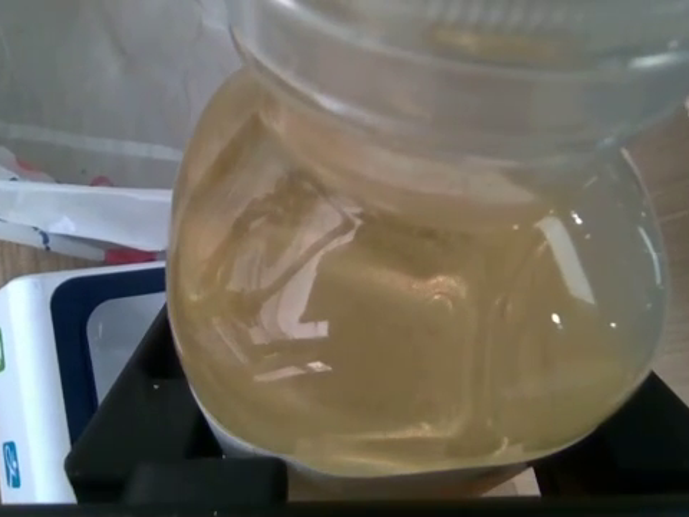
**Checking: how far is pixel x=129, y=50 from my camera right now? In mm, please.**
267 mm

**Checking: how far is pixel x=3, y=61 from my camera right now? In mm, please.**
231 mm

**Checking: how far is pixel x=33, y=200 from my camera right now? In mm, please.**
160 mm

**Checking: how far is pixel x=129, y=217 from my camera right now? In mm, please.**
178 mm

